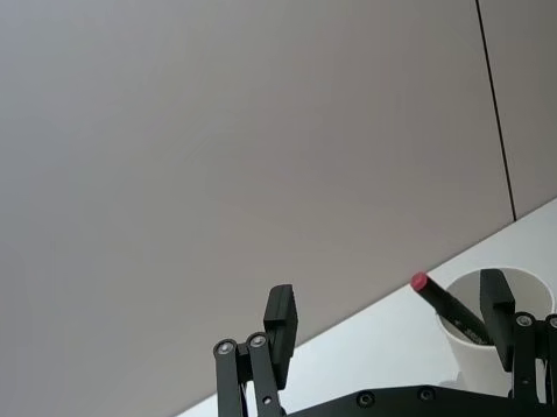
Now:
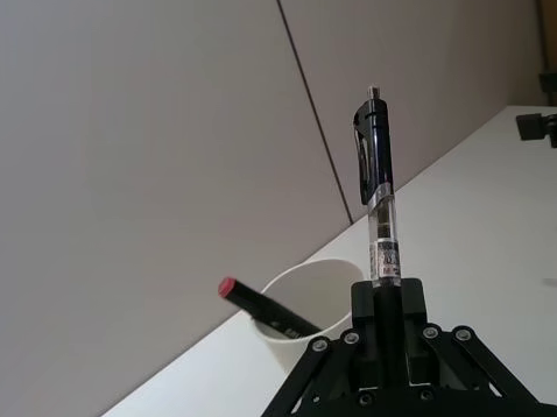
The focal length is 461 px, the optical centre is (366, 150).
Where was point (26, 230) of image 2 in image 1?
[240, 191]
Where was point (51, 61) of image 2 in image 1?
[279, 50]
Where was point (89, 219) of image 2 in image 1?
[286, 190]
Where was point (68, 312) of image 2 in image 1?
[259, 264]
